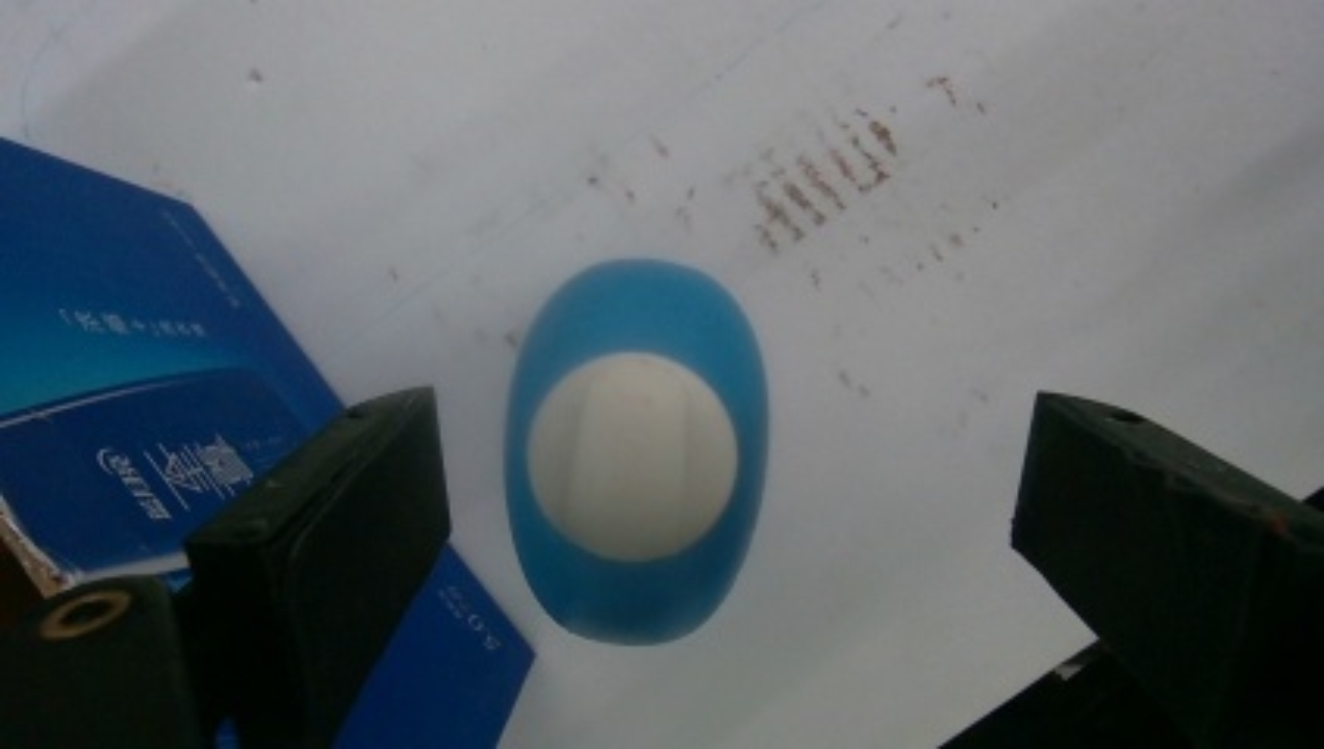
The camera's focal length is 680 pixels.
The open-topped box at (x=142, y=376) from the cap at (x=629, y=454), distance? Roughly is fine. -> 17 centimeters
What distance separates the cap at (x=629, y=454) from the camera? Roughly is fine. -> 10 centimeters
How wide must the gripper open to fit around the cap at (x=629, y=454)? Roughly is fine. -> 3 centimeters
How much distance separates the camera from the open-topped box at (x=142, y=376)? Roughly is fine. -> 19 centimeters
